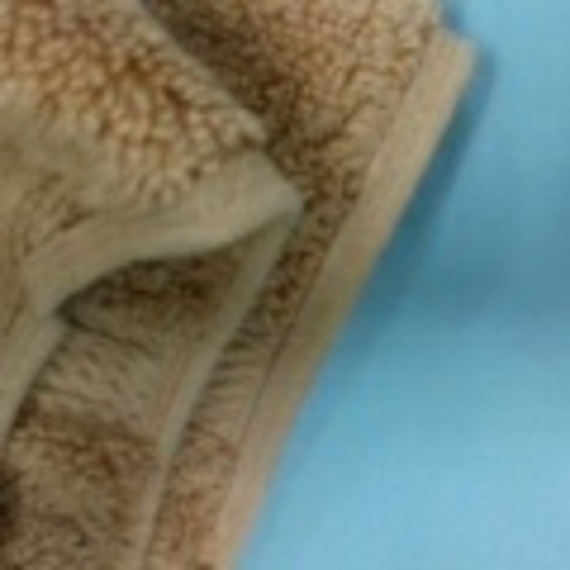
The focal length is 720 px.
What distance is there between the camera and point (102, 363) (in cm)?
12.8

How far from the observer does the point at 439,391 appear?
0.489ft

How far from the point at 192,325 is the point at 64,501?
4.8cm

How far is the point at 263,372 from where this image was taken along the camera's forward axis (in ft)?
0.437

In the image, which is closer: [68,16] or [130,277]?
[68,16]

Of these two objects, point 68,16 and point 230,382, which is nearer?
point 68,16

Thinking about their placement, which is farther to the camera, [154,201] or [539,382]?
[539,382]

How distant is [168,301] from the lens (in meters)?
0.119

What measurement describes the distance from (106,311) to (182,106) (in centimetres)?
5.2

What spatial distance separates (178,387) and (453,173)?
0.204ft

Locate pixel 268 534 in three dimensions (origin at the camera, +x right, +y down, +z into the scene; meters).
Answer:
(-0.009, 0.051, 0.161)

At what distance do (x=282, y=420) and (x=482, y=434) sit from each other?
0.144 feet

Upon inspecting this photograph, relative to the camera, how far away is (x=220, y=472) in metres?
0.147

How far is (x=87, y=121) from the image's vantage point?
7.8cm

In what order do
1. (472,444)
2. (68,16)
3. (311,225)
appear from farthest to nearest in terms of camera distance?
(472,444) → (311,225) → (68,16)

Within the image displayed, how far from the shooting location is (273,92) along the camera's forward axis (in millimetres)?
101

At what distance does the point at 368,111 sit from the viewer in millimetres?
101

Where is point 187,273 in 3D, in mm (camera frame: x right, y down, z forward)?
(-19, -5, 114)

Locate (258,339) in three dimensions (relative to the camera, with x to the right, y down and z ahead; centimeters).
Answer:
(-0.9, 0.6, 12.8)

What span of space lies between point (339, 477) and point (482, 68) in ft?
0.290

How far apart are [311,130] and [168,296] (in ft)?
0.120

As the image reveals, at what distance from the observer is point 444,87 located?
100 millimetres

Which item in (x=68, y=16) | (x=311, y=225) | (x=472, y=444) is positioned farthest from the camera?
(x=472, y=444)
